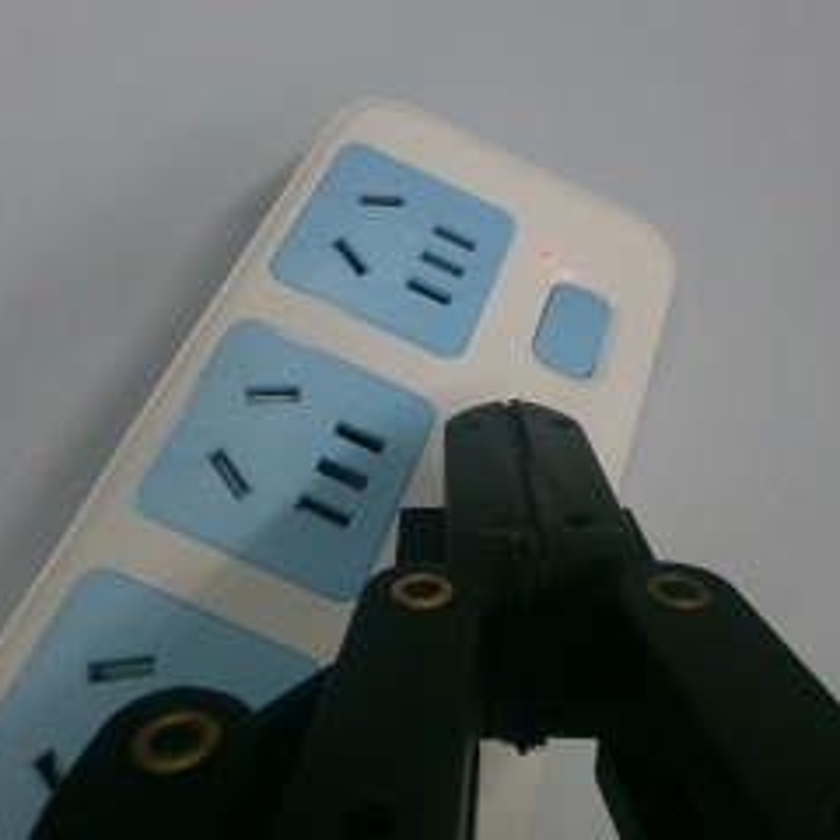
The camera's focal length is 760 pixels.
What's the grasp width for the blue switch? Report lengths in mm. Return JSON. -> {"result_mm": 11}
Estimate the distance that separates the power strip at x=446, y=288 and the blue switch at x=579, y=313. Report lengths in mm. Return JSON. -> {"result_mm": 24}
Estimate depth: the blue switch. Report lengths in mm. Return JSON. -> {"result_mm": 133}
